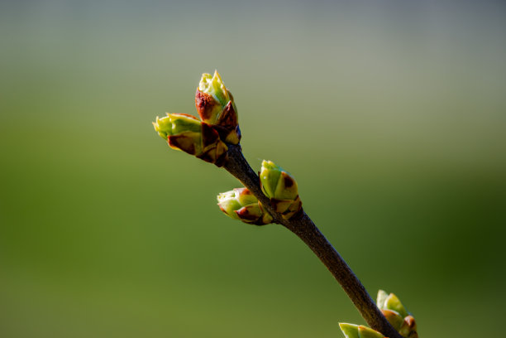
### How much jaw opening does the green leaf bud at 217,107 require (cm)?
Approximately 0.5 cm.

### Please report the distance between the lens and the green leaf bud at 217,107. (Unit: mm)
It's about 91 mm away.

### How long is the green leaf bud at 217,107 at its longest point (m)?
Approximately 0.011 m.

